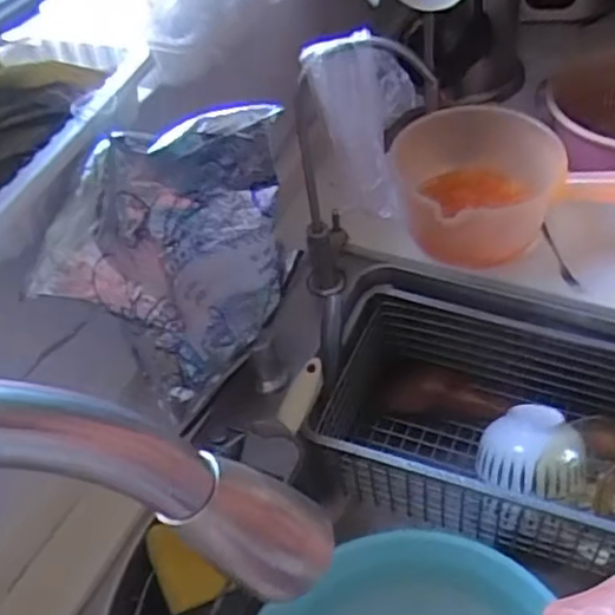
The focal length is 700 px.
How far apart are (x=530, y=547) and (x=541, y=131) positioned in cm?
47.1

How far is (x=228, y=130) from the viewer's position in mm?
508

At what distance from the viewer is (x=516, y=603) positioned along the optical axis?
2.128ft

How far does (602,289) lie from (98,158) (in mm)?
502

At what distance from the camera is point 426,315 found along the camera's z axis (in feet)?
2.623

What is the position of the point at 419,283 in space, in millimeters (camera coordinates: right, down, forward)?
(130, -26, 787)

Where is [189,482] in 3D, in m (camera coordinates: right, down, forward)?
(-0.044, 0.067, 0.273)

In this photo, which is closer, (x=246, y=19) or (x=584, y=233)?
(x=246, y=19)

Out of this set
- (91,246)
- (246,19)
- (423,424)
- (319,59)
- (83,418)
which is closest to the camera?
(83,418)

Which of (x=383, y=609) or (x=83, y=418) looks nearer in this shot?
(x=83, y=418)

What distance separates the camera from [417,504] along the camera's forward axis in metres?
0.746

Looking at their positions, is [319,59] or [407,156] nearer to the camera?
[319,59]

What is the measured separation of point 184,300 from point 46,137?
17.1 centimetres

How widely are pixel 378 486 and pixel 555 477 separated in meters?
0.198

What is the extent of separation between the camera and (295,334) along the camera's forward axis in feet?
2.864

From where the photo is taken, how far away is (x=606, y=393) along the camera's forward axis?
2.504 ft

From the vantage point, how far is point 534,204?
693 millimetres

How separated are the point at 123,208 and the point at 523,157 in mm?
506

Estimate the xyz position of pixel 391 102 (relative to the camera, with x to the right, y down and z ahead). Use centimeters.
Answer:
(7.8, -18.5, 63.1)

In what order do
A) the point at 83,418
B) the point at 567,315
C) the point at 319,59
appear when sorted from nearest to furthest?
the point at 83,418
the point at 319,59
the point at 567,315

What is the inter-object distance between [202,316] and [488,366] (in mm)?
372

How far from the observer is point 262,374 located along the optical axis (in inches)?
27.57

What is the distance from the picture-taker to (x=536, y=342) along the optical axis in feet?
2.507
